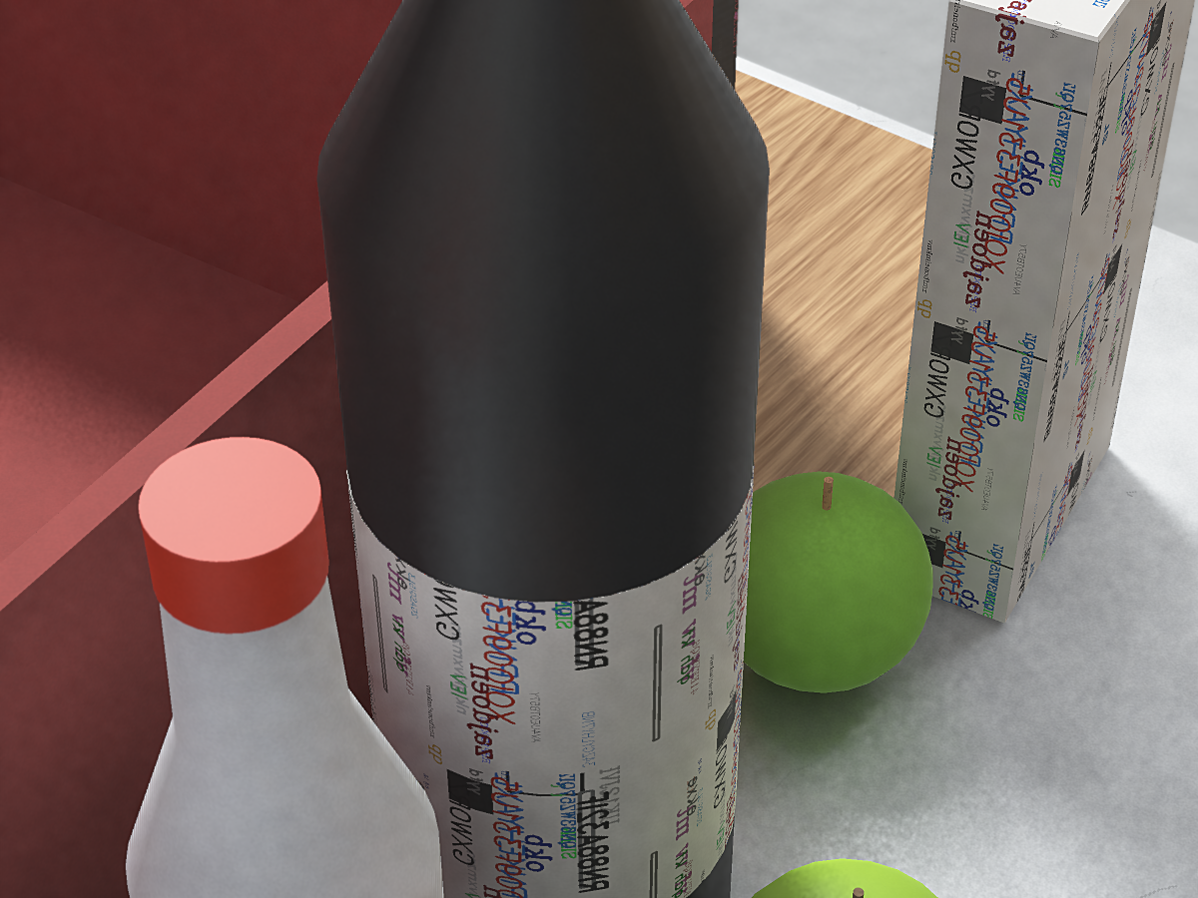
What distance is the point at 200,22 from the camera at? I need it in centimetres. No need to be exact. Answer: ~74 centimeters.
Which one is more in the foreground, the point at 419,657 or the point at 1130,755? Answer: The point at 419,657.
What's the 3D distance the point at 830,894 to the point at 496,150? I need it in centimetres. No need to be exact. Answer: ~21 centimeters.
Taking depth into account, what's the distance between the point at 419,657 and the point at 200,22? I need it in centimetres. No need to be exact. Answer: ~31 centimeters.
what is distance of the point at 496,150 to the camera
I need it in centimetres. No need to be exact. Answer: ~42 centimeters.
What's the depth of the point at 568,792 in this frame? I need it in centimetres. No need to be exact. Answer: ~52 centimeters.
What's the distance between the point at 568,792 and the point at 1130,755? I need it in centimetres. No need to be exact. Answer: ~20 centimeters.
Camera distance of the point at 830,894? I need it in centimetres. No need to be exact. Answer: ~54 centimeters.
